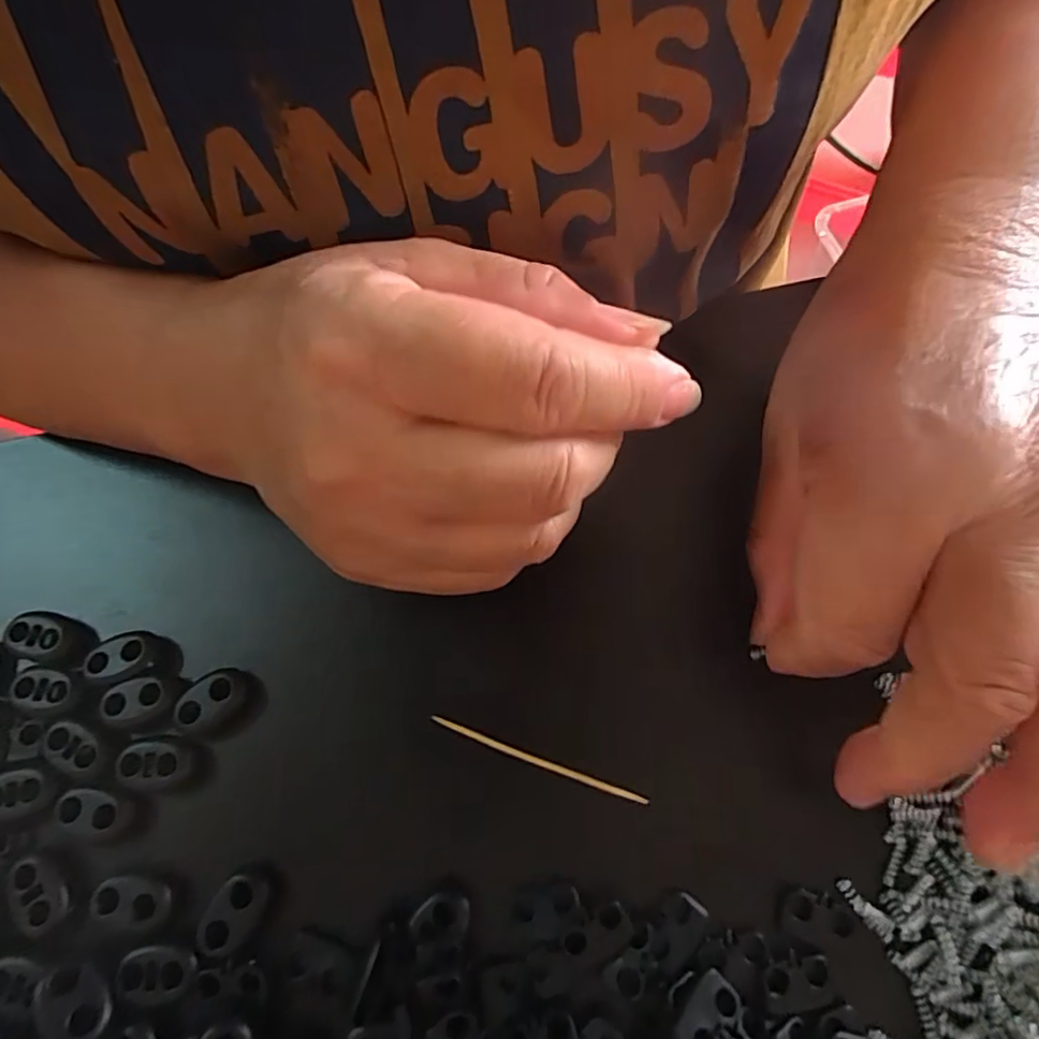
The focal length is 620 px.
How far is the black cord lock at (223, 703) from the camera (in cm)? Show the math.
Endpoints: (175, 729), (255, 678)
Real size ≈ 2.8 cm
Size in the image = √((255 − 175)² + (729 − 678)²) = 95 px
Depth = focal length × real size / size in the image = 620 × 2.8 / 95 = 18.3 cm
